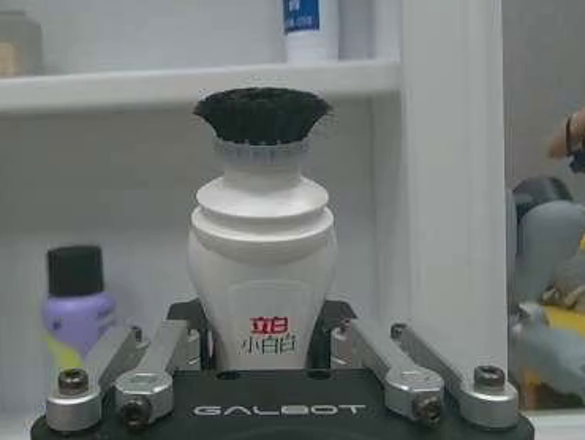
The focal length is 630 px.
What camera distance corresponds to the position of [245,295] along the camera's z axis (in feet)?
0.593

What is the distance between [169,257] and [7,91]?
6.41 inches

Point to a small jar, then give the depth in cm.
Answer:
(5,43), 32.9 cm

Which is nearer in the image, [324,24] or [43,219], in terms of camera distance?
[324,24]

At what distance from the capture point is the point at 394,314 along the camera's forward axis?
389 millimetres

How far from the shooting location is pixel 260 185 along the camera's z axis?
17.8 centimetres

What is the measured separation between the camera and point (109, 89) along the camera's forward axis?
0.307 meters

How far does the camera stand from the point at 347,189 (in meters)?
0.422

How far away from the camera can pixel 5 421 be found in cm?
40.4

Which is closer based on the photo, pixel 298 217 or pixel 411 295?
pixel 298 217

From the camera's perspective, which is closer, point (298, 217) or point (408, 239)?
point (298, 217)

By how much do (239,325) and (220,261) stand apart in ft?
0.066

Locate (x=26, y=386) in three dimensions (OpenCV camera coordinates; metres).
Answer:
(-0.186, 0.116, 0.423)

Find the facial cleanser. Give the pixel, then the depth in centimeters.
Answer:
(263, 254), 17.5 centimeters

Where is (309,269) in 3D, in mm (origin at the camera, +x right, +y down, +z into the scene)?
(4, 14, 182)

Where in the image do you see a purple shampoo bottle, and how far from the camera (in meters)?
(78, 307), 0.356 meters

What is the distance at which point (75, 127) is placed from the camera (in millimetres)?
401

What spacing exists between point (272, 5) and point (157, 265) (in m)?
0.189

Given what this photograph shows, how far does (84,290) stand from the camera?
0.359 m

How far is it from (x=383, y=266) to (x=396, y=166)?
0.080 meters
